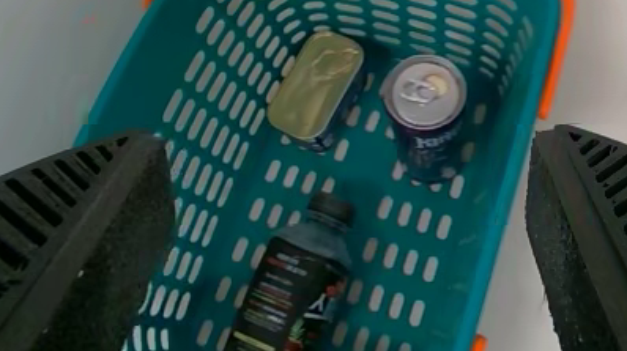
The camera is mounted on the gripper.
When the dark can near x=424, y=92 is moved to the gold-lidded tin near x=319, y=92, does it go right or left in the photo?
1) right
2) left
2) left
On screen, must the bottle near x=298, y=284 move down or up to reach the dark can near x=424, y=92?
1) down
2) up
2) up
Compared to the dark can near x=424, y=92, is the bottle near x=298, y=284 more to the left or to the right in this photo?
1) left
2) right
1) left
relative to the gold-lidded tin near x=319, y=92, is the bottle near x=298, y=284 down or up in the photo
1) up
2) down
2) down
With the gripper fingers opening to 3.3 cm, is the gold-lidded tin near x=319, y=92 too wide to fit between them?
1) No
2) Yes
2) Yes
